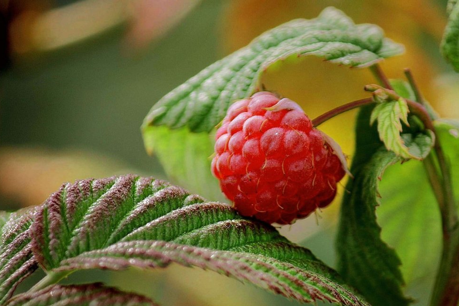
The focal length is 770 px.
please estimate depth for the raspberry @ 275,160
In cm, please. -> Approximately 10.7 cm.
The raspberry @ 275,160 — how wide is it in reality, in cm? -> Approximately 1.9 cm.
